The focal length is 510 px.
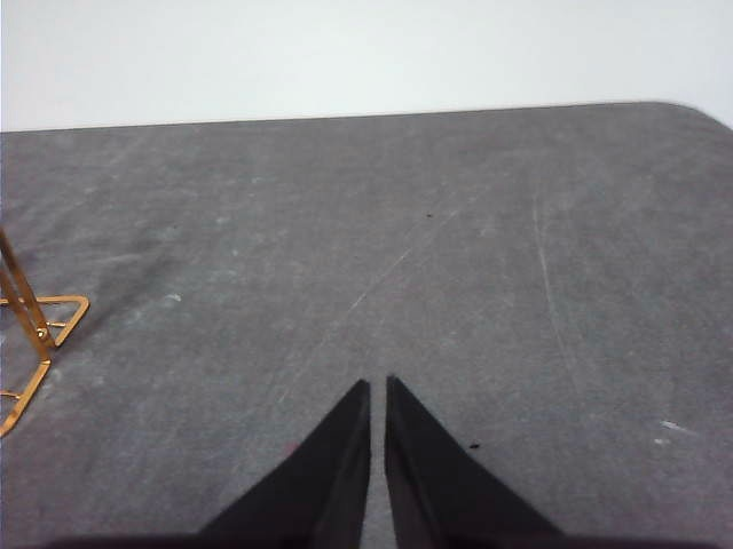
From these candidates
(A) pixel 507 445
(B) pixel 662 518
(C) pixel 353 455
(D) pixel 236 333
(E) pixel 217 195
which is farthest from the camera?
(E) pixel 217 195

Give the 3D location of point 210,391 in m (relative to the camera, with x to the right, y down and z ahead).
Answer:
(-0.094, 0.068, 0.296)

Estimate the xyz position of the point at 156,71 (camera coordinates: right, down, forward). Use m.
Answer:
(-0.278, -0.257, 0.660)

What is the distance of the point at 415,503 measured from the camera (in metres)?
0.082

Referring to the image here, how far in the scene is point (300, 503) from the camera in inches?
2.86

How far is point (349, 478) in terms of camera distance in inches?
3.42

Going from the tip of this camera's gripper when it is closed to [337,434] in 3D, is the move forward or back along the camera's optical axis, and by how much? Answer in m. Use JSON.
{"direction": "back", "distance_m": 0.030}

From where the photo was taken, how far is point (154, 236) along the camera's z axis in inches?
17.50

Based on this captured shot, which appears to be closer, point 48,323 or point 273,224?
point 48,323

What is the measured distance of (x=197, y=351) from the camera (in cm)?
32.4

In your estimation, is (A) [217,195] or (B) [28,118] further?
(B) [28,118]

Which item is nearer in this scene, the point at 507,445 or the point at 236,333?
the point at 507,445

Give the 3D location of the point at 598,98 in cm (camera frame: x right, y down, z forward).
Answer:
(29.7, -23.3, 69.3)

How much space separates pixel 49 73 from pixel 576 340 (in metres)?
0.700

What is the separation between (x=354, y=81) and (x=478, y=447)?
0.539 m

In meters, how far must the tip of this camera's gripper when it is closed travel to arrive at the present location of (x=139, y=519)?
0.174

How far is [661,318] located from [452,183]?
24.0 cm

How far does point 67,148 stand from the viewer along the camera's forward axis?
2.067 ft

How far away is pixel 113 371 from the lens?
0.311 meters

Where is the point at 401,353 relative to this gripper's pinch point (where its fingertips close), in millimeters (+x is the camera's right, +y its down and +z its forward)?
(15, 20, 193)

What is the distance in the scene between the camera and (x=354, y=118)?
688 mm

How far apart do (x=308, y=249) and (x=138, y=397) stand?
0.567 ft

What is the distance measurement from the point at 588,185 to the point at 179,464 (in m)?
0.426

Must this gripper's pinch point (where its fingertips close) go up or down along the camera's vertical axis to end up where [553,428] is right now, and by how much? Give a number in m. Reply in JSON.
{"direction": "down", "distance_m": 0.050}

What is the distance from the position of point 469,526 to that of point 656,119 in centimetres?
70.5

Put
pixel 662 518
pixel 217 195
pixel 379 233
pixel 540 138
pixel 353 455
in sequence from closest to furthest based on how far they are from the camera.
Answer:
pixel 353 455 → pixel 662 518 → pixel 379 233 → pixel 217 195 → pixel 540 138

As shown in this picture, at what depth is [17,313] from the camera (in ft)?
0.968
